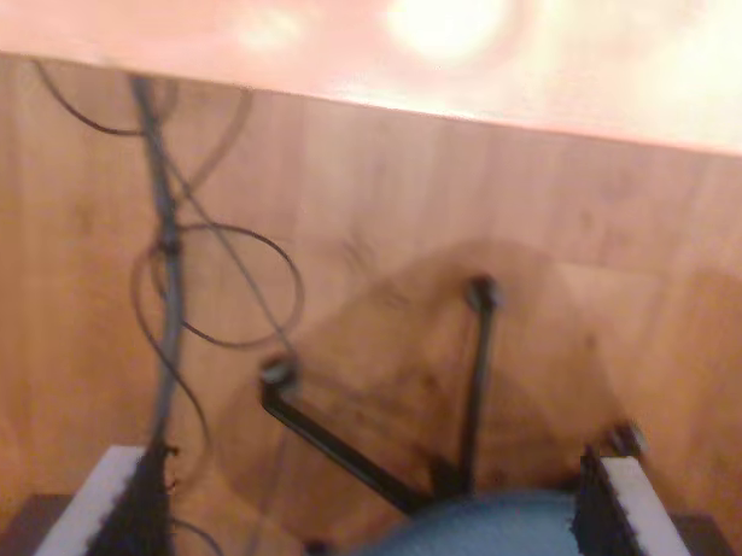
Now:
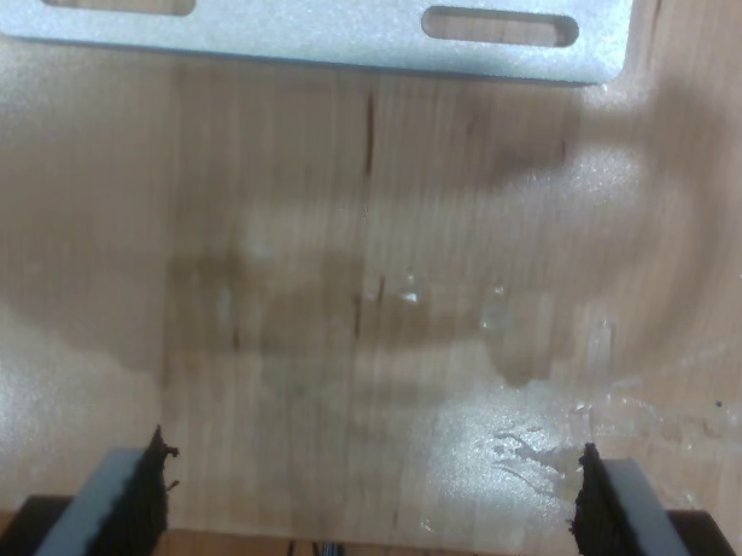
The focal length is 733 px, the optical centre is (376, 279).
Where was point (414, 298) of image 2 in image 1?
out of view
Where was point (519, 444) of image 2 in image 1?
out of view
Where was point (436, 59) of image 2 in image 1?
out of view
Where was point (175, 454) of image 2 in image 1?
out of view
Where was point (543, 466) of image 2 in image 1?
out of view
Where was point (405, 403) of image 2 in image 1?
out of view
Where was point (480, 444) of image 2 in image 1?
out of view
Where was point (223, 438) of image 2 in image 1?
out of view
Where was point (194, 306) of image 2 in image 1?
out of view
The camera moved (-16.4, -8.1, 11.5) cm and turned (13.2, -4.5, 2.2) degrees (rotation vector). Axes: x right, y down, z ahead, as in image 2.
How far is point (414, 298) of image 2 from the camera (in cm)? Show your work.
In image 1: out of view, so can't triangulate
Depth by eye ≈ 16.4 cm
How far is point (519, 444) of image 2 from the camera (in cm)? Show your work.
In image 1: out of view, so can't triangulate
Depth by eye ≈ 17.2 cm
